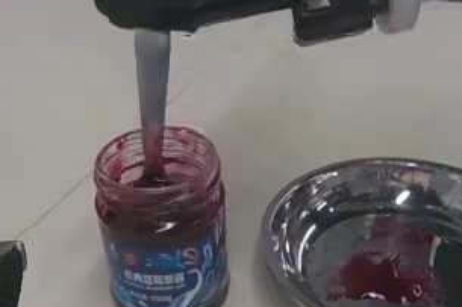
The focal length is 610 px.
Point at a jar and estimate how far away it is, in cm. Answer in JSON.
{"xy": [162, 223], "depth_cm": 24.4}
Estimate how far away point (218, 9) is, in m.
0.22
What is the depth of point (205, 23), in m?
0.22
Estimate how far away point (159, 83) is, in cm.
24.3
